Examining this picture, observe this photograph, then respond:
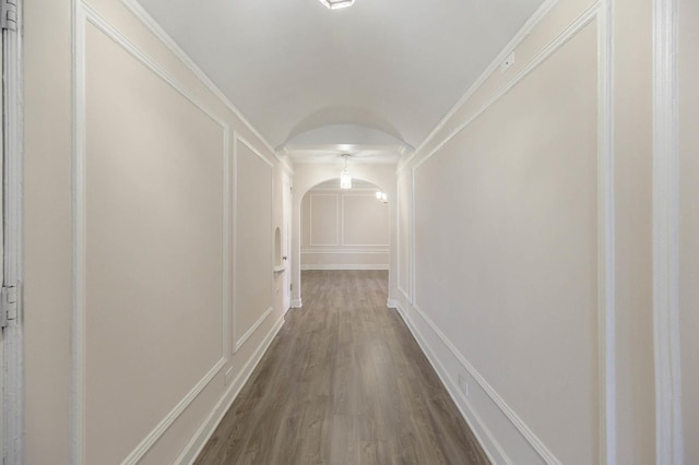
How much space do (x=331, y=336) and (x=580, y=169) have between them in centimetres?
362

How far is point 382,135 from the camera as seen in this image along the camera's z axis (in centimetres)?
412

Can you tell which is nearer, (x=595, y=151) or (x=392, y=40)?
(x=595, y=151)

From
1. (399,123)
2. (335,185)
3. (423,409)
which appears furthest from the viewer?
(335,185)

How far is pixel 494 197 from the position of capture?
188 centimetres

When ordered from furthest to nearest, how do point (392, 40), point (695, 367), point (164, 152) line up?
point (392, 40)
point (164, 152)
point (695, 367)

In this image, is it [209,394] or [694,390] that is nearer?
[694,390]

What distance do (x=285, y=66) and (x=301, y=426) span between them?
2708mm

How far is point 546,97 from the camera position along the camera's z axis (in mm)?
1367

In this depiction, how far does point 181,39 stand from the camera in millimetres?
1679

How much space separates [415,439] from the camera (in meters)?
2.13

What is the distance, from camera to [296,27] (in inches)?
74.8

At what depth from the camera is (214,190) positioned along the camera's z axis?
2.22 metres

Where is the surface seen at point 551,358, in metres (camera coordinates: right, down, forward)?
(0.89, 0.56, 1.35)

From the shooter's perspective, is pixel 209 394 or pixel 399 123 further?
pixel 399 123

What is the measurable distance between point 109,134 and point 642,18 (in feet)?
6.28

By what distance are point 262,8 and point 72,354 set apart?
185 cm

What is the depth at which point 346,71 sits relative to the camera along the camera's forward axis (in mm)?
2508

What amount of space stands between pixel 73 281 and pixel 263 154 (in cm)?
265

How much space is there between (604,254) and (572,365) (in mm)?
486

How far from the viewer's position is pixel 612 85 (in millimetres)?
1021

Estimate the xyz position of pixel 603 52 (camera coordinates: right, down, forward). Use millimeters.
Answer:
(879, -622, 1051)

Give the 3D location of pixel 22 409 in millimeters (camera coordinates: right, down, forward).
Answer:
(-967, 525, 898)
